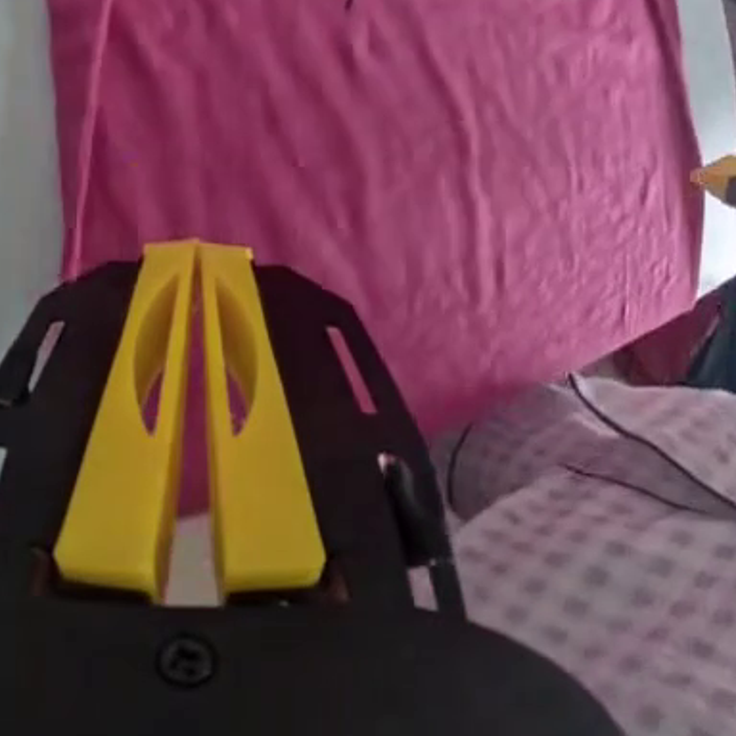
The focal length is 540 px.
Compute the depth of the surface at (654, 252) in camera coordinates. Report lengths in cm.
49.3 centimeters
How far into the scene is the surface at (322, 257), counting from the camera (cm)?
30.8 centimeters
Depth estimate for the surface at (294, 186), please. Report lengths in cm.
28.5 centimeters
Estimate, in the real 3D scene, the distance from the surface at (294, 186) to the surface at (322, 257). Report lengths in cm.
4.5 centimeters
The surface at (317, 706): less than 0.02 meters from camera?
no
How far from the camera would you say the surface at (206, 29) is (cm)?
23.3 centimeters
